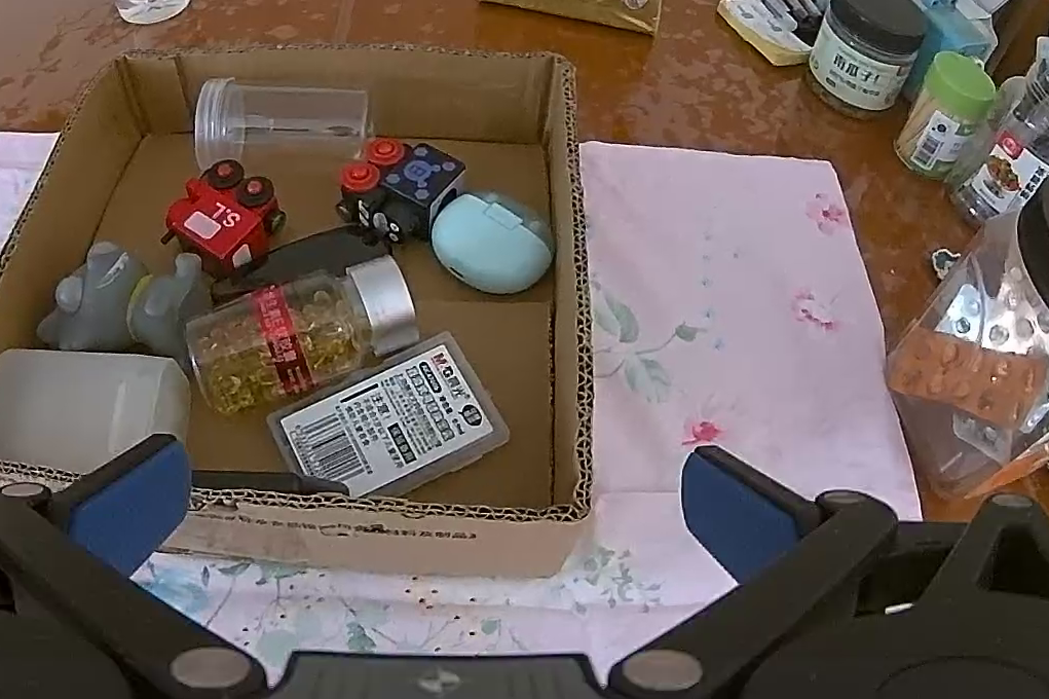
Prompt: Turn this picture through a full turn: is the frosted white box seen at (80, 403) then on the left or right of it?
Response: left

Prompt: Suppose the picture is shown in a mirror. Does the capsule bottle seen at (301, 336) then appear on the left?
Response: no

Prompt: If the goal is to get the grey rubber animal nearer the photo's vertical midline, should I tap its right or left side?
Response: left

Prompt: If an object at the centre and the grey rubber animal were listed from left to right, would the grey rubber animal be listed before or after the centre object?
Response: before

